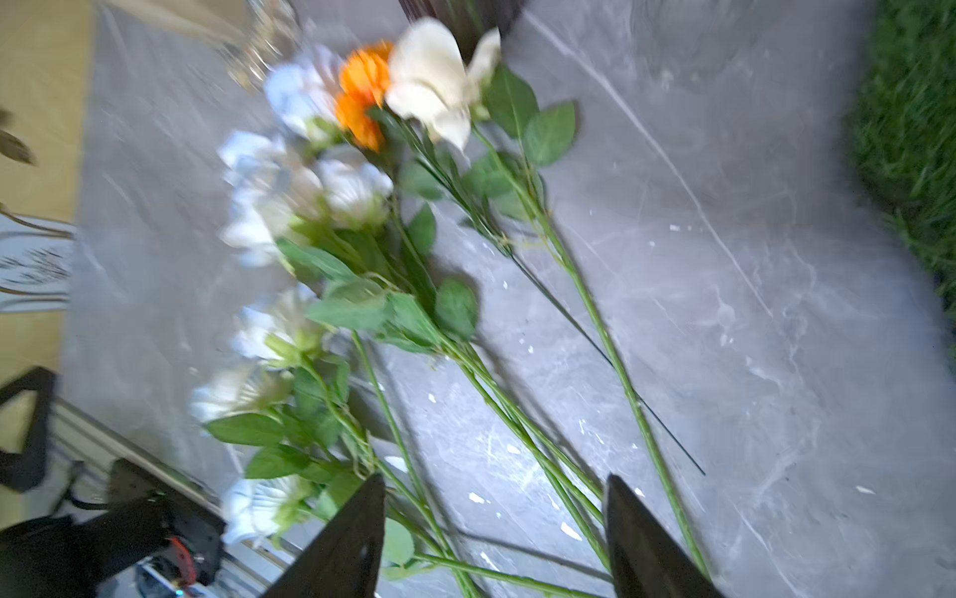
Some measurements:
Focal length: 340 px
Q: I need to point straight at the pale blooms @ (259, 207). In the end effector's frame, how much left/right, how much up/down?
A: It's 15.9 cm left and 3.9 cm up in the gripper's frame.
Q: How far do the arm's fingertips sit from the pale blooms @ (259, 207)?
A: The gap is 23.4 cm.
